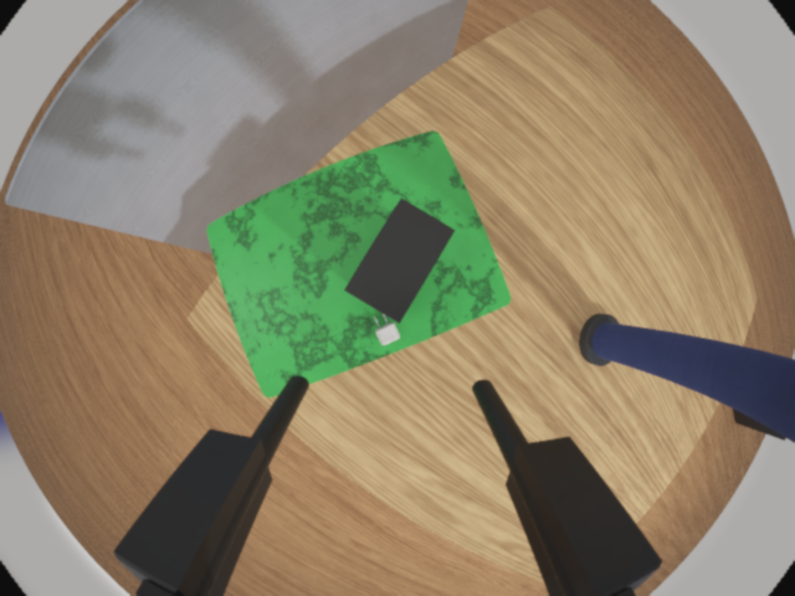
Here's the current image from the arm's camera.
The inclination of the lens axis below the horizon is 88 degrees.
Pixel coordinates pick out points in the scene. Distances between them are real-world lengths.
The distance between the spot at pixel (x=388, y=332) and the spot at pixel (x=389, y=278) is 6 inches.
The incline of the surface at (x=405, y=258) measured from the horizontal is 0 degrees.
